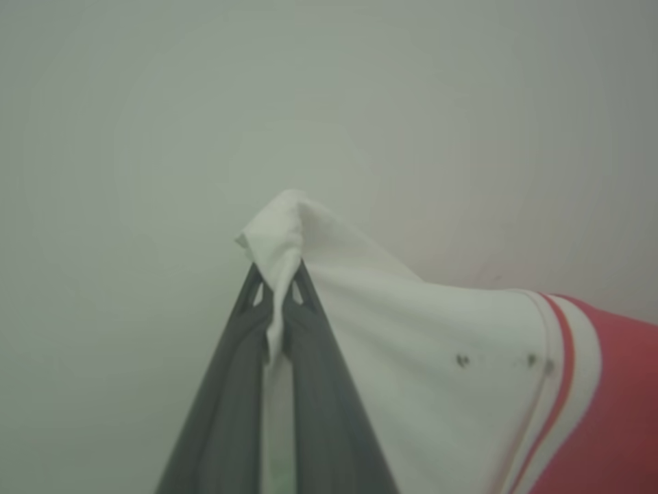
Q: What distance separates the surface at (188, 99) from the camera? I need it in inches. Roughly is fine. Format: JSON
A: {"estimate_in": 7}
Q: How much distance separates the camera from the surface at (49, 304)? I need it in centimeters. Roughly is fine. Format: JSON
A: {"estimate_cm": 19}
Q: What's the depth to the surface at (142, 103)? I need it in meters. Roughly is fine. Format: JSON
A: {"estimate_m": 0.17}
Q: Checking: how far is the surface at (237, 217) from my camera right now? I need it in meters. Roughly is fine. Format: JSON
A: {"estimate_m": 0.19}
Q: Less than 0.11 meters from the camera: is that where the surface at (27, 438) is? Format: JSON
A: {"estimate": false}
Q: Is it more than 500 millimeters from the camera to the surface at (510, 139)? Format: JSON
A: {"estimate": false}
